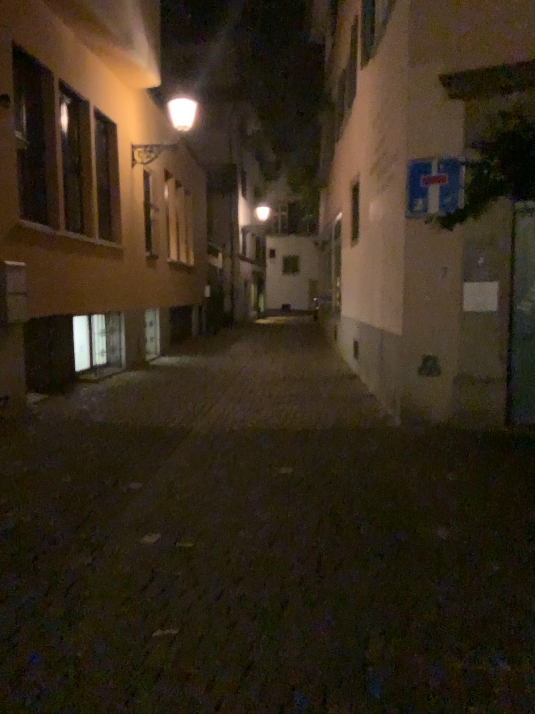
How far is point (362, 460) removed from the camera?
15.4 ft

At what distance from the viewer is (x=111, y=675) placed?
222 centimetres

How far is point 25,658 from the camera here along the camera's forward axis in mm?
2320

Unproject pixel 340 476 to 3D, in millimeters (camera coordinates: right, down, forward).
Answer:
(546, 946, 4336)

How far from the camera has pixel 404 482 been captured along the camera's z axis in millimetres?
4168

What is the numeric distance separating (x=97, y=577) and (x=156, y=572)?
290mm

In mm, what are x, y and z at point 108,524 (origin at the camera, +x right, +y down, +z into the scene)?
(-961, 1067, 3568)

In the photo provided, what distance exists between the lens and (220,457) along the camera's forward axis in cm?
490

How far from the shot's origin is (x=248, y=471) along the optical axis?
4.52 metres

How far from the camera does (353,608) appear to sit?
2.65 metres

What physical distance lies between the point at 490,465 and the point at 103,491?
2.86 m

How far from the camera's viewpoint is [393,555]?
3121 millimetres

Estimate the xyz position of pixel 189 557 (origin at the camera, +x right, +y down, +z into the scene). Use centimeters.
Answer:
(-41, 112, 314)

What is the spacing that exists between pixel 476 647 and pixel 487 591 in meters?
0.43

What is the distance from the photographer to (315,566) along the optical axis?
303cm

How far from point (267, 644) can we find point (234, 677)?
238mm
